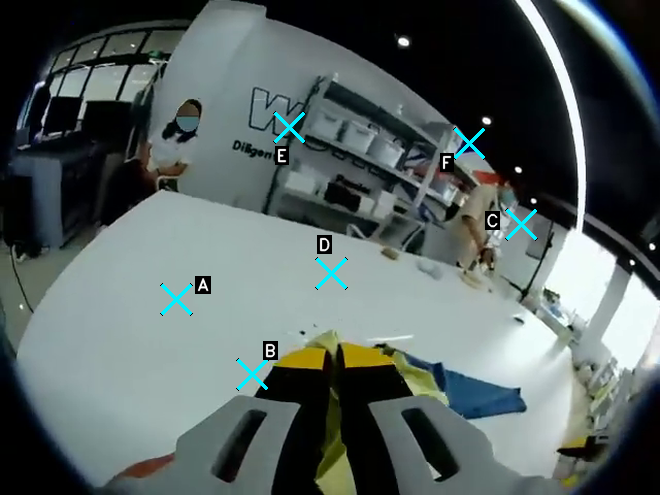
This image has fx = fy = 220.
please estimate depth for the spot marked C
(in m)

3.79 m

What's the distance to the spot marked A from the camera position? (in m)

0.28 m

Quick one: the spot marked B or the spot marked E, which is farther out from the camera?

the spot marked E

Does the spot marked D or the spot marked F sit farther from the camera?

the spot marked F

